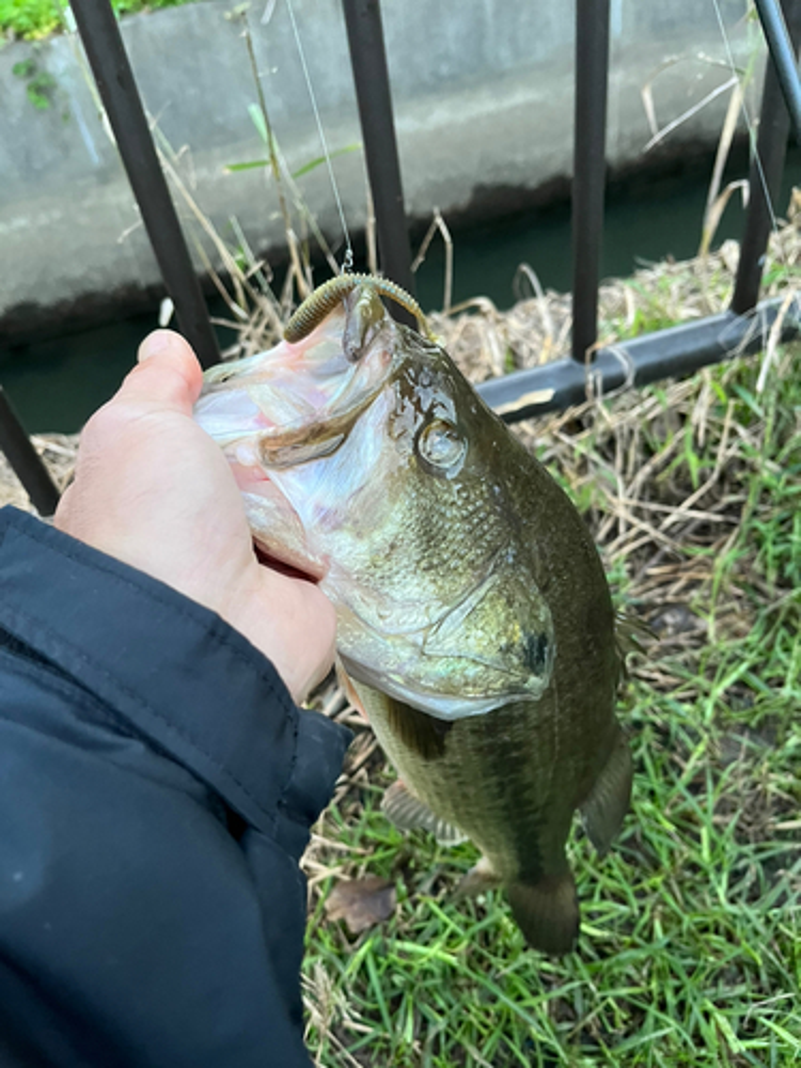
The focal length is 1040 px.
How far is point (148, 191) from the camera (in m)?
0.491
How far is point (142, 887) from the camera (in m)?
0.291
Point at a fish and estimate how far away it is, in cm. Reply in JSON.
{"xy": [438, 590], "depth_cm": 37.9}
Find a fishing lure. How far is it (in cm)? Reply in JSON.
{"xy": [342, 291], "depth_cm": 35.1}
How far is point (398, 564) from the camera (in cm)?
37.1
